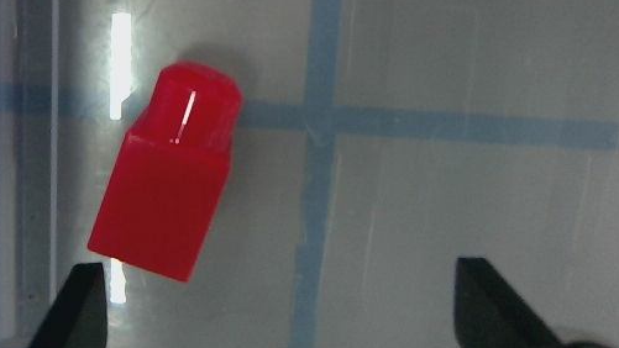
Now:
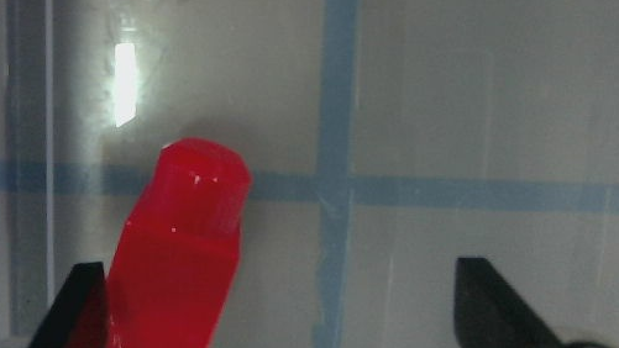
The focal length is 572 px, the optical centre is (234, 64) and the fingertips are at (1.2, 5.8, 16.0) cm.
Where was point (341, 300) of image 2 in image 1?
[324, 223]
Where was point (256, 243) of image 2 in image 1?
[245, 166]
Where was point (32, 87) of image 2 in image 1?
[40, 11]
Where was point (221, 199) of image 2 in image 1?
[215, 115]
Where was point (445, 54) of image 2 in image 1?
out of view
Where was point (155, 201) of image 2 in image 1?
[153, 115]
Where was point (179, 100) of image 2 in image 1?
[177, 28]
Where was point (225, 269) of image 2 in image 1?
[216, 179]
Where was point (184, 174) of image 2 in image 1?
[182, 90]
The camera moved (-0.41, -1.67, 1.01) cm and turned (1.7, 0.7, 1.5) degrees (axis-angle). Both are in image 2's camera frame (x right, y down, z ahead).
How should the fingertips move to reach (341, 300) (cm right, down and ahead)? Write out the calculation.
Match in image 1: (324, 223)
Lens distortion: small
Corrected for the turn = (324, 223) rotated by (-1.7, -0.7, -1.5) degrees = (322, 239)
Shift in y = 239 − 300 = -61 px
Pixels from centre = 239 − 64 = 175 px
Depth = (focal length × move down − pixels from centre × move ahead) / shift = (572 × (-1.67) − 175 × 1.01) / (-61) = (-955.24 − 176.75) / (-61) = -1131.99 / (-61) = 18.6 cm
Right of the camera = (x − centre x) × depth / focal length = (341 − 234) × 18.6 / 572 = 3.5 cm
Down from the camera = (y − centre y) × depth / focal length = (300 − 64) × 18.6 / 572 = 7.7 cm
Offset = (right, down, depth) − fingertips = (3.5, 7.7, 18.6) − (1.2, 5.8, 16.0) = (2.3, 1.9, 2.6) cm
Between the fingers? no
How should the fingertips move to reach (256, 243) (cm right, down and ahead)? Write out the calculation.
Match in image 1: (245, 166)
Lens distortion: small
Corrected for the turn = (245, 166) rotated by (-1.7, -0.7, -1.5) degrees = (241, 183)
Shift in y = 183 − 243 = -60 px
Pixels from centre = 183 − 64 = 119 px
Depth = (focal length × move down − pixels from centre × move ahead) / shift = (572 × (-1.67) − 119 × 1.01) / (-60) = (-955.24 − 120.19) / (-60) = -1075.43 / (-60) = 17.9 cm
Right of the camera = (x − centre x) × depth / focal length = (256 − 234) × 17.9 / 572 = 0.7 cm
Down from the camera = (y − centre y) × depth / focal length = (243 − 64) × 17.9 / 572 = 5.6 cm
Offset = (right, down, depth) − fingertips = (0.7, 5.6, 17.9) − (1.2, 5.8, 16.0) = (-0.5, -0.2, 1.9) cm
Between the fingers? no
